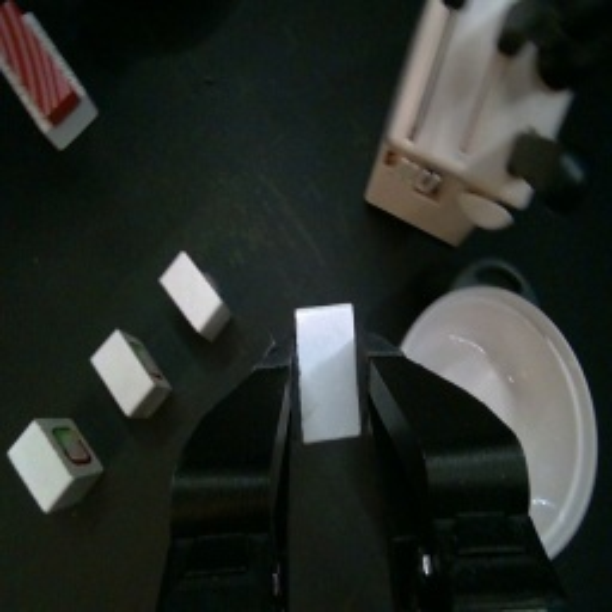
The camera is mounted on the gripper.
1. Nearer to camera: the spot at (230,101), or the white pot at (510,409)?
white pot at (510,409)
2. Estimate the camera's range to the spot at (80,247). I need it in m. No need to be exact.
0.24
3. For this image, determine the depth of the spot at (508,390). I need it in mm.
219
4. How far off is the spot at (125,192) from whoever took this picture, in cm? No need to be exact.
25
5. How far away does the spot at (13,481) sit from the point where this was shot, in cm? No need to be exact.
22
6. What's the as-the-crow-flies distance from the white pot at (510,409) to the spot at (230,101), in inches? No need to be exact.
9
